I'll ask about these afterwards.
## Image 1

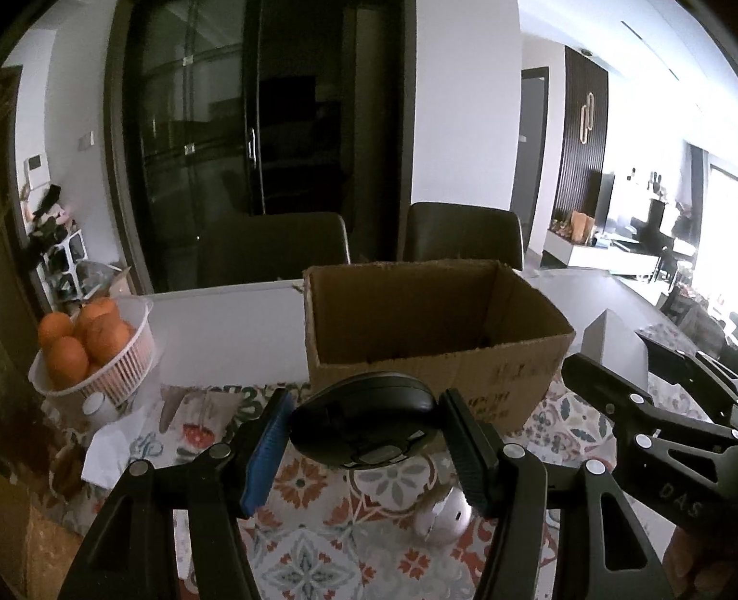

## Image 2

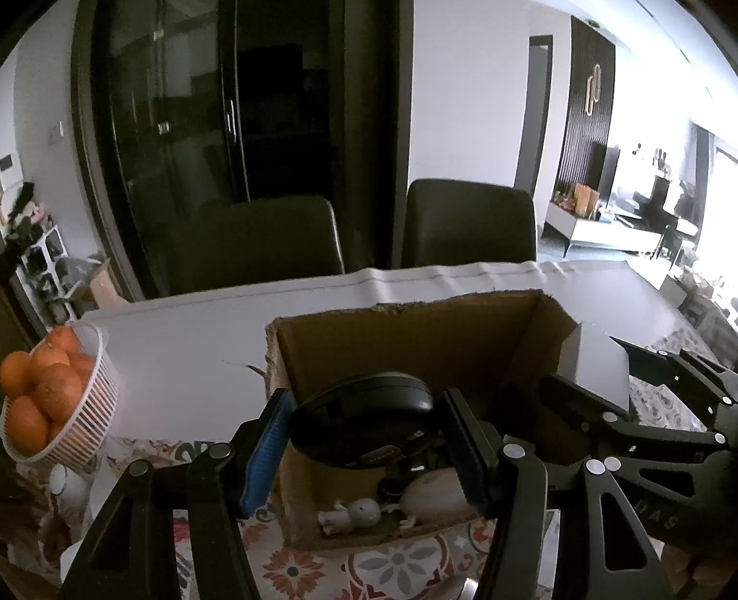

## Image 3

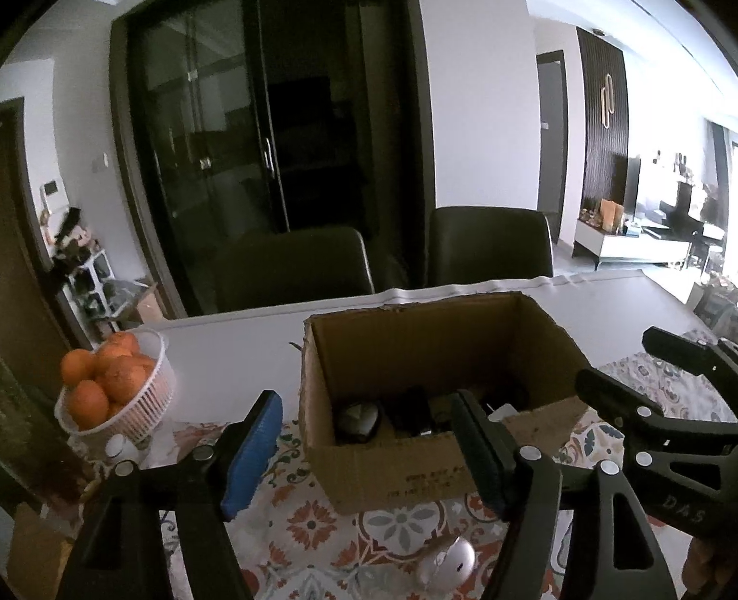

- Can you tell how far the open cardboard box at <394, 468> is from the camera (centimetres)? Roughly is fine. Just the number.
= 19
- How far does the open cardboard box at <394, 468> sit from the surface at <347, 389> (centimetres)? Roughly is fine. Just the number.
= 16
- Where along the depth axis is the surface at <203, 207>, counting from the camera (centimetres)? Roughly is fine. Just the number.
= 135
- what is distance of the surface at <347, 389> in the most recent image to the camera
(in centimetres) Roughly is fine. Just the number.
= 34
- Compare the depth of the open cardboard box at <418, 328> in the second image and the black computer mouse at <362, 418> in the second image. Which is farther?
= open cardboard box
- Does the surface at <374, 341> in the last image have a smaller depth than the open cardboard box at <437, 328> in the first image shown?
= yes
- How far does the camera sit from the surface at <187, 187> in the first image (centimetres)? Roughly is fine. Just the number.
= 126
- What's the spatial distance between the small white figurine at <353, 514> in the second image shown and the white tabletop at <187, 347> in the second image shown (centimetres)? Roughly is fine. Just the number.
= 33
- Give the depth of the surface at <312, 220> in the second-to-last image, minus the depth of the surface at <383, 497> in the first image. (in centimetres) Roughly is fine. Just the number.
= 30
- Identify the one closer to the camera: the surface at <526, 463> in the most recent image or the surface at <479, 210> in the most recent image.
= surface at <526, 463> in the most recent image
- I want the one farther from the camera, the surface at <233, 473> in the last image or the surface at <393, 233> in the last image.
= surface at <393, 233> in the last image
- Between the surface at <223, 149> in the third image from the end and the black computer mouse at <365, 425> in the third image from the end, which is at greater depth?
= surface at <223, 149> in the third image from the end
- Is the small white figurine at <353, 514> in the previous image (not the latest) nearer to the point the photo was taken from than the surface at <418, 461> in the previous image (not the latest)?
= yes
